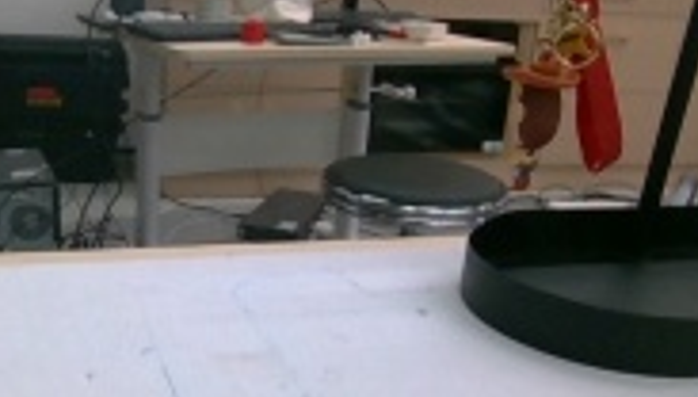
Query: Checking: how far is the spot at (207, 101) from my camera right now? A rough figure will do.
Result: 2.56 meters.
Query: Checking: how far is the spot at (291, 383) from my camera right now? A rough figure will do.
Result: 0.35 meters.
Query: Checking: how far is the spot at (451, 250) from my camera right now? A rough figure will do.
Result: 0.54 meters.
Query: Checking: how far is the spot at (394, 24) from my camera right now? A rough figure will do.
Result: 1.94 meters.
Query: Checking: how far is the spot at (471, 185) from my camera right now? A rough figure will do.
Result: 1.45 meters.
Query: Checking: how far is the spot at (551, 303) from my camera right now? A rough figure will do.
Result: 0.40 meters.
